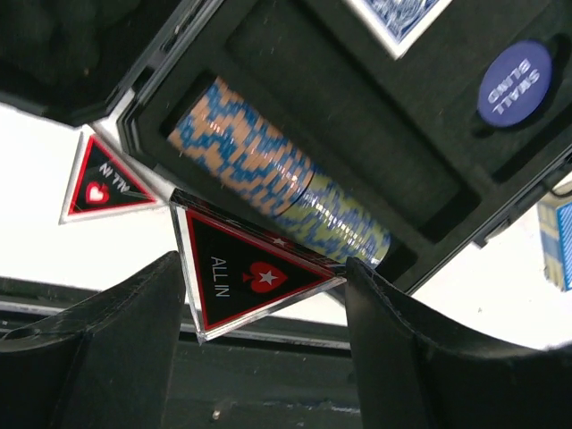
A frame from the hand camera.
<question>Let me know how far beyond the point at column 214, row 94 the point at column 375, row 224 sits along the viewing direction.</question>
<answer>2.0 inches</answer>
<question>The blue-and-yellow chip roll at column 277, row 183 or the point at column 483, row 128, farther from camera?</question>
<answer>the point at column 483, row 128</answer>
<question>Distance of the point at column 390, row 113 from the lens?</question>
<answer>8.5 inches</answer>
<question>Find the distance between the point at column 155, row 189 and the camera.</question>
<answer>9.9 inches</answer>
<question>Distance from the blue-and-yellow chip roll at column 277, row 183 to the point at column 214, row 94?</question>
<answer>2.0 inches</answer>
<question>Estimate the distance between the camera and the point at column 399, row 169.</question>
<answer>9.5 inches</answer>
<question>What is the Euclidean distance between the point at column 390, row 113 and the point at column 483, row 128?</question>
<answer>2.5 inches</answer>
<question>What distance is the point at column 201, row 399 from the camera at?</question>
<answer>13.3 inches</answer>
